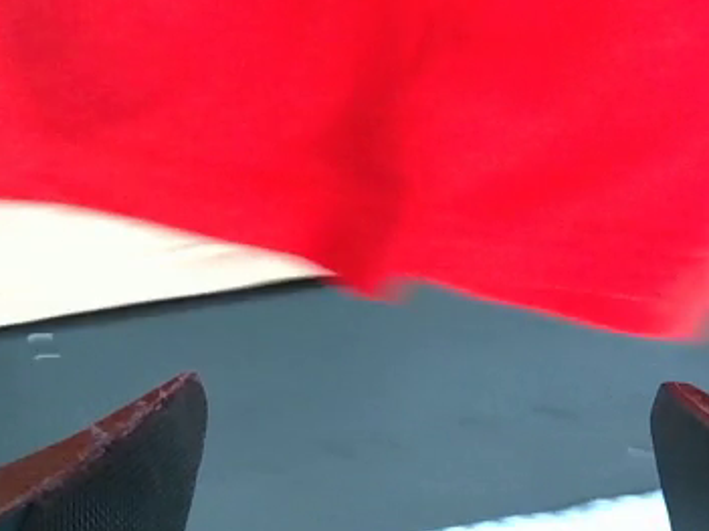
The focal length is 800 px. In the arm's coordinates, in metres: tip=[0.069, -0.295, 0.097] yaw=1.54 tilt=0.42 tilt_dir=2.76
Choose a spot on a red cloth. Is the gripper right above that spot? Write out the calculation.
Red cloth: at (471, 53)
Going straight down, the gripper lands at: (388, 218)
Gap right in the image: about 0.023 m
Gap up in the image: about 0.047 m
Image right, in the arm's axes = (cos(yaw), sin(yaw)) = (cos(1.54), sin(1.54)) = (0.031, 1.000)
Image up, in the arm's axes = (-sin(yaw), cos(yaw)) = (-1.000, 0.031)
Move = gap right * image right + gap up * image up = 0.023 * (0.031, 1.000) + 0.047 * (-1.000, 0.031) = (-0.046, 0.024) m
Target = tip + move = (0.069, -0.295) + (-0.046, 0.024) = (0.023, -0.271) m
Length of the move = sqrt((-0.046)^2 + 0.024^2) = 0.052 m
Lined up (within 0.02 m)? 0.052 >= 0.02, so no
